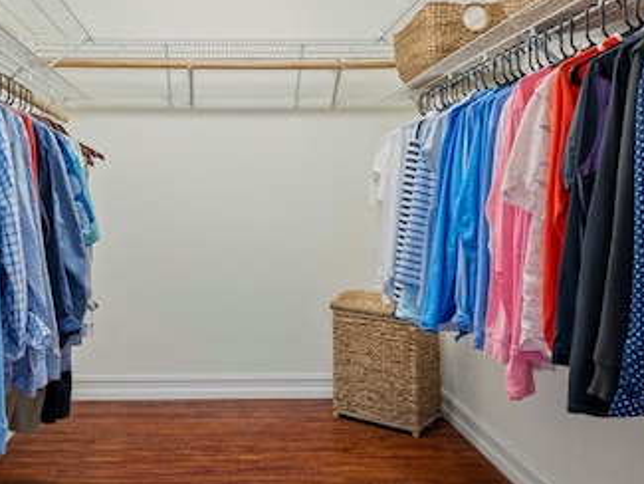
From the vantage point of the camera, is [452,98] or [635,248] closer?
[635,248]

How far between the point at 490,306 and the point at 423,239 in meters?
0.38

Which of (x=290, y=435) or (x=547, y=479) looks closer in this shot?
(x=547, y=479)

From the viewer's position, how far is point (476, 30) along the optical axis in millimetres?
2462

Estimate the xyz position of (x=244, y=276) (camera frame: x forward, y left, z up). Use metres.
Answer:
(3.34, 0.44, -0.19)

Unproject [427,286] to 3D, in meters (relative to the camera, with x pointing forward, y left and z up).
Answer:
(1.89, -0.30, -0.13)

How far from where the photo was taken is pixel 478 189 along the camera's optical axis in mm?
1772

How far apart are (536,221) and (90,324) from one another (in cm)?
135

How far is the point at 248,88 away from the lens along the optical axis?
327cm

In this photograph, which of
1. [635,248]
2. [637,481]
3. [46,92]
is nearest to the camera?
[635,248]

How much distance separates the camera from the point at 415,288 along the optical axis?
2005 mm

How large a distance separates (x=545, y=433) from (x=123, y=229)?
2164 millimetres

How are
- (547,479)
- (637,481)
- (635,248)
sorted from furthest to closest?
(547,479) → (637,481) → (635,248)

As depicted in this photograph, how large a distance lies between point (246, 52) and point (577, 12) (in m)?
1.84

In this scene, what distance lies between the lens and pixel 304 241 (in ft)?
11.1

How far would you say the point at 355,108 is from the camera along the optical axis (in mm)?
3366

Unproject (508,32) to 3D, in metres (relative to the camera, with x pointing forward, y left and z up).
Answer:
(2.09, -0.60, 0.70)

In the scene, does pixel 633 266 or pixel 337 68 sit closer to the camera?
pixel 633 266

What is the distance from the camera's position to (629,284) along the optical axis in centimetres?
115

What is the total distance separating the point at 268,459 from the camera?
2608 millimetres

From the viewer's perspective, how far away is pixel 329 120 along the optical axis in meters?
3.35

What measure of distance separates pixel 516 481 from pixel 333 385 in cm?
93

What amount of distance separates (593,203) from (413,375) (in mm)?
1845
